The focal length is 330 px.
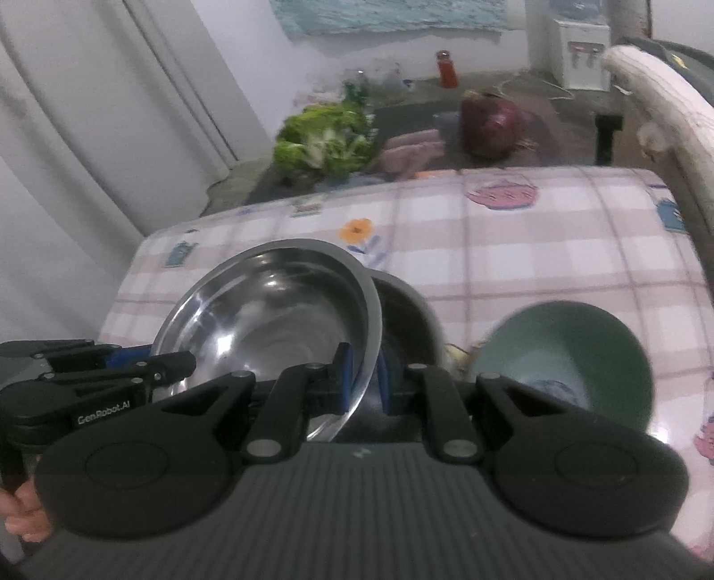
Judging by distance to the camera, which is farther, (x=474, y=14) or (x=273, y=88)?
(x=273, y=88)

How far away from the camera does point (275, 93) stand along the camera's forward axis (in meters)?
1.586

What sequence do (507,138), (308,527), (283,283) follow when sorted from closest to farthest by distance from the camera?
(308,527) < (283,283) < (507,138)

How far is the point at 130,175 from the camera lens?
115.9cm

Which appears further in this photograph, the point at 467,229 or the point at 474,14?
the point at 474,14

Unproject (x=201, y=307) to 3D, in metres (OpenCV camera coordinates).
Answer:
(-0.106, 0.022, 0.202)

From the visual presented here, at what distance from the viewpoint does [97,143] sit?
96.6 centimetres

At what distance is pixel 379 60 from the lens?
1630 mm

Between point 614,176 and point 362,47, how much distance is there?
1773mm

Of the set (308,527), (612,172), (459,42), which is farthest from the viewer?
(459,42)

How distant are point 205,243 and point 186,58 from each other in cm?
140.2

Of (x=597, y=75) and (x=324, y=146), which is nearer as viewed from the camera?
(x=324, y=146)

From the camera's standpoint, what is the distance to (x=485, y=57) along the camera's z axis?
57.21 inches

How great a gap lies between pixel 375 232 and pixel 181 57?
1.594 metres

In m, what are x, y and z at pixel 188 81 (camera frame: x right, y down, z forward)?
(-0.870, -0.963, 1.300)

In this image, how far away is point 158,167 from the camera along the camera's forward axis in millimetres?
1304

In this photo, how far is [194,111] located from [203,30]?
1.454 ft

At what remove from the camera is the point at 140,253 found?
0.515m

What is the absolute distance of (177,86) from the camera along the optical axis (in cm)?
127.3

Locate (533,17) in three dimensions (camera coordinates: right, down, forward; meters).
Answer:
(0.877, -1.313, 1.148)

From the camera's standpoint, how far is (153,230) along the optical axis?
1318 millimetres

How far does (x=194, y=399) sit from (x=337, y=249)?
0.410 ft

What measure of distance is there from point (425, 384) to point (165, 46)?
1.813m
